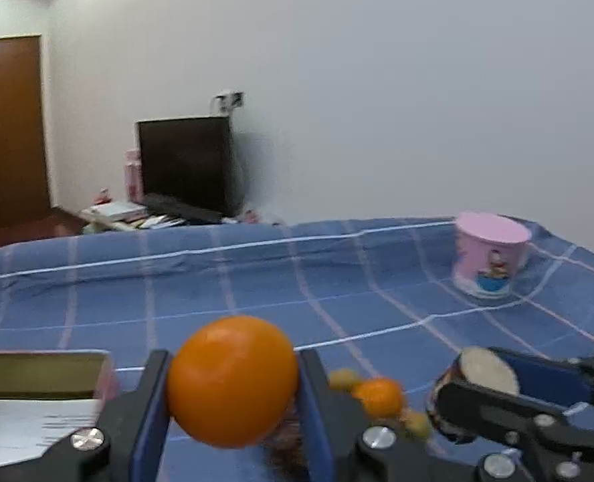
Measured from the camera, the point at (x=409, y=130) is 1252 millimeters away.
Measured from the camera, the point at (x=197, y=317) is 411 millimeters away.
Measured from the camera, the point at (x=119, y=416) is 80 millimeters away.
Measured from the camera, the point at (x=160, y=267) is 455 millimeters away.
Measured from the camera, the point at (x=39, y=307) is 391 millimeters away.
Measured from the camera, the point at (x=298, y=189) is 1643 millimeters away.
